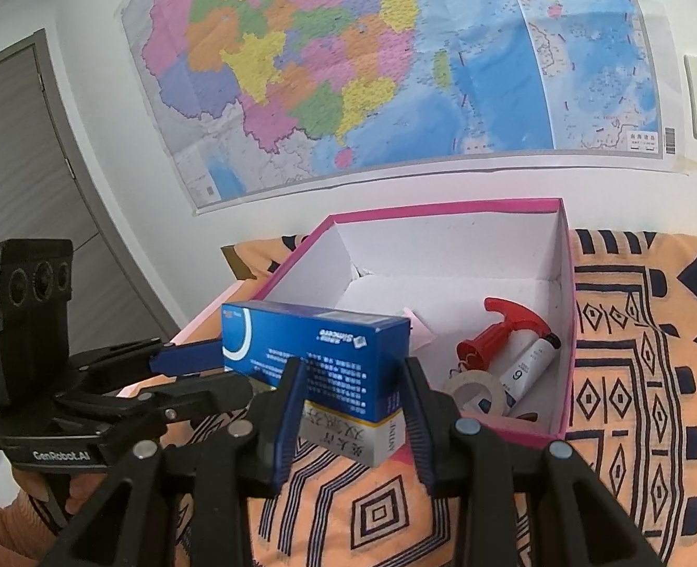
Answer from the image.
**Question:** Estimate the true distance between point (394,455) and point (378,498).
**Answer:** 3.8 cm.

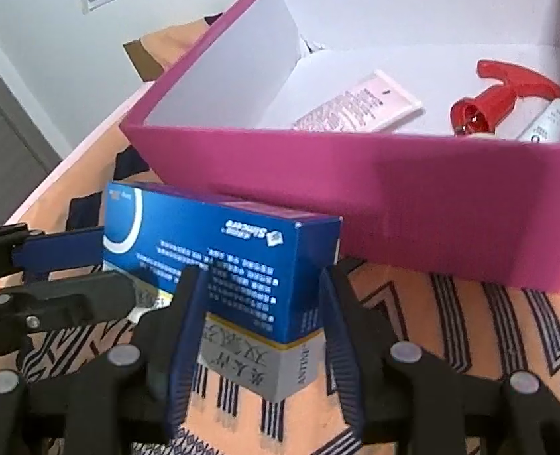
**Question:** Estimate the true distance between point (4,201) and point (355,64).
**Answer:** 137.5 cm.

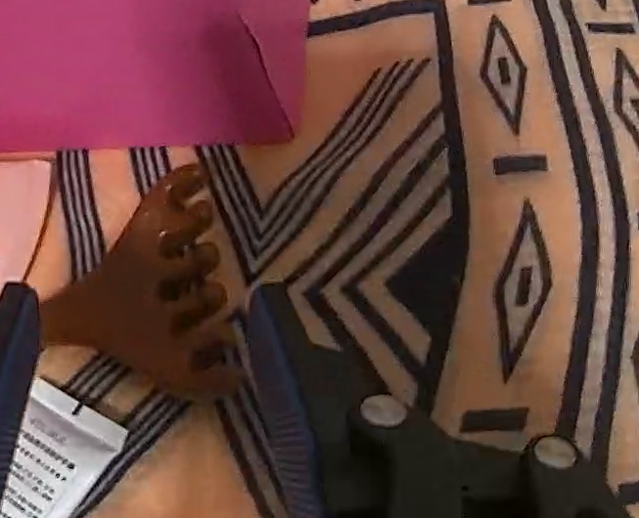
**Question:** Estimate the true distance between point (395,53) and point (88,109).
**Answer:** 10.0 cm.

